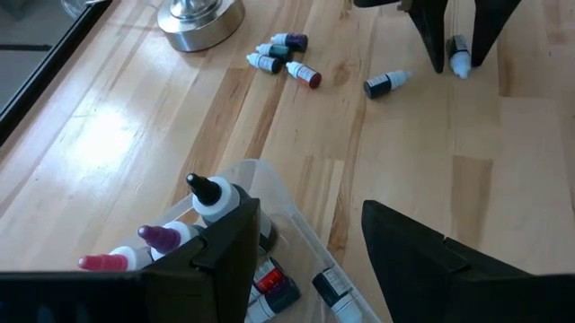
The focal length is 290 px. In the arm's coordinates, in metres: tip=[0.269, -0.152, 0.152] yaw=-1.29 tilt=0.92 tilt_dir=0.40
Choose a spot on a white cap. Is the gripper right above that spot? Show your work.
White cap: at (346, 309)
Going straight down, the gripper lands at: (332, 280)
Gap right in the picture ≈ 0.009 m
Gap up in the picture ≈ -0.020 m
Picture right, in the arm's axes = (cos(yaw), sin(yaw)) = (cos(-1.29), sin(-1.29)) = (0.277, -0.961)
Picture up, in the arm's axes = (-sin(yaw), cos(yaw)) = (0.961, 0.277)
Move = gap right × picture right + gap up × picture up = 0.009 × (0.277, -0.961) + (-0.020) × (0.961, 0.277) = (-0.017, -0.014) m
New position = tip + move = (0.269, -0.152) + (-0.017, -0.014) = (0.252, -0.166) m
Distance to move = √((-0.017)² + (-0.014)²) = 0.022 m
Lined up (within 0.02 m)? 0.022 ≥ 0.02, so no
